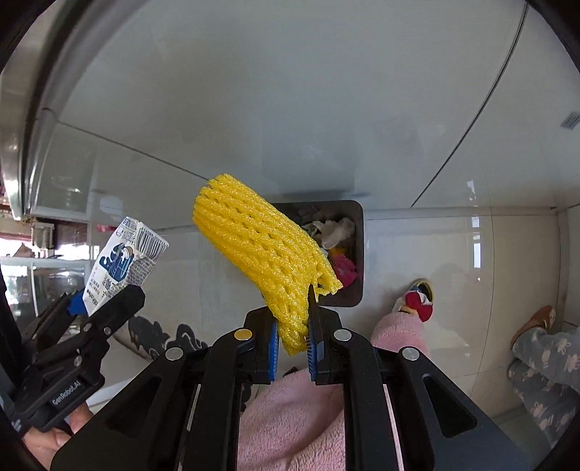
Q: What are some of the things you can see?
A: A fuzzy yellow item, black gripper parts, a dark bin with things in it, pink fabric and a shiny white surface
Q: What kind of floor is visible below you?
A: It is a shiny, light-coloured tiled floor.
Q: Tell me the distance between the camera and the tiled floor at (471,261). (Unit: centimetres)
A: 54.7
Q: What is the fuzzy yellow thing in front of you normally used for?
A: Cleaning or dusting
